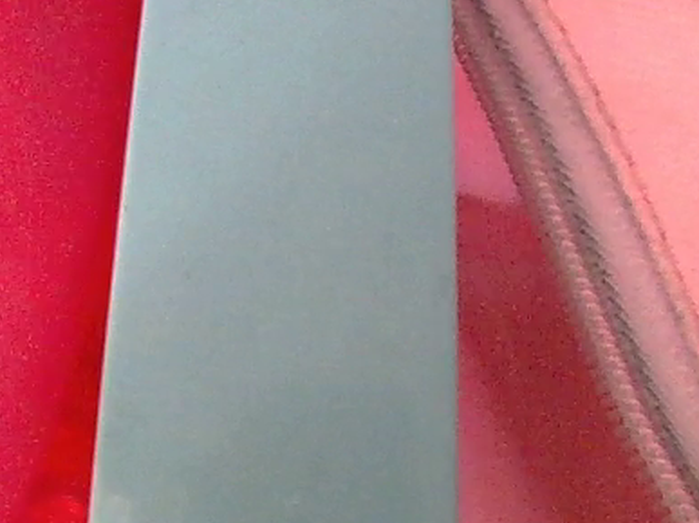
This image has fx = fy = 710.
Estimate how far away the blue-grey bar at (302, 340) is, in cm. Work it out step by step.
Real span ≈ 3.2 cm
Opposite edges: (107, 340), (456, 340)
Span in the image = 456 - 107 = 349 px
Distance = focal length · real span / span in the image = 710 · 3.2 / 349 = 6.5 cm
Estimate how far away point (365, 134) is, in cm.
7.1
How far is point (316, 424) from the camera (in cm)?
6.4
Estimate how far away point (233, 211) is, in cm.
6.9
